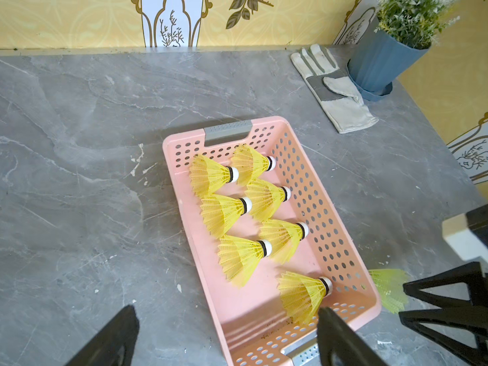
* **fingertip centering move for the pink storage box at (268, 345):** 5.8 cm right and 19.8 cm down
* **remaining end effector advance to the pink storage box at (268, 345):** 10.6 cm
